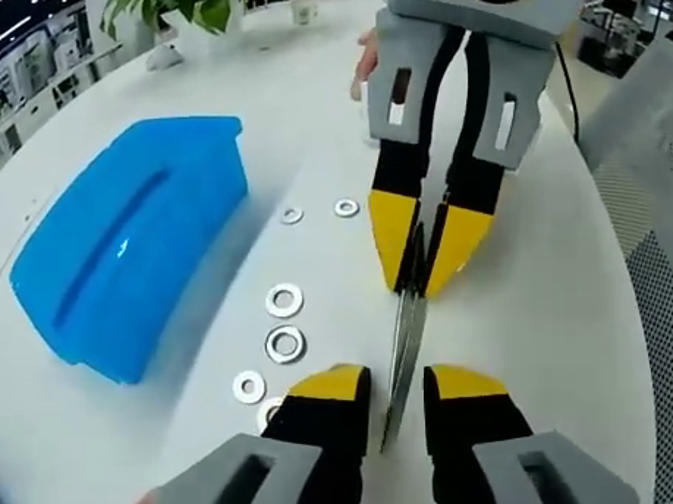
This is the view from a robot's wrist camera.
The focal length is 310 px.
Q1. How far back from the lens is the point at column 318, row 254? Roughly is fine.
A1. 7 in.

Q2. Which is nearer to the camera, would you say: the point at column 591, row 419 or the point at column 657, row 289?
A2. The point at column 591, row 419.

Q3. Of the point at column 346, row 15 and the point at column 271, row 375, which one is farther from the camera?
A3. The point at column 346, row 15.

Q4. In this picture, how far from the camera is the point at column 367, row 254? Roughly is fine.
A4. 7 in.

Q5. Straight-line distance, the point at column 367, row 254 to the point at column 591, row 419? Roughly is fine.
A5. 6 in.

